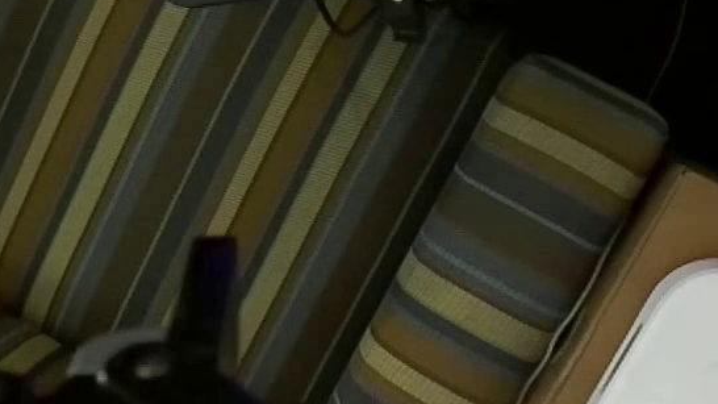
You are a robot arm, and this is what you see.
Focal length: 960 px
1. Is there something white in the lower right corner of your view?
Yes, there is.
2. Please report the distance between the lens and the point at (8, 399).
approximately 10.6 centimeters
3. How far away from the viewer does the point at (300, 248) sit?
approximately 96.7 centimeters
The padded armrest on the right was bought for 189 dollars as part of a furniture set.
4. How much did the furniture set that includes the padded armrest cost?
The furniture set cost 189 dollars.
5. Is the point at (443, 32) less than 200 centimeters out from the lens?
yes
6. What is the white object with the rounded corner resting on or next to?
It is next to a brown, box-like surface.
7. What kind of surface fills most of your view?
Upholstered fabric, like a couch
8. quick q: the point at (79, 84) under 50 centimeters from the cam?
no
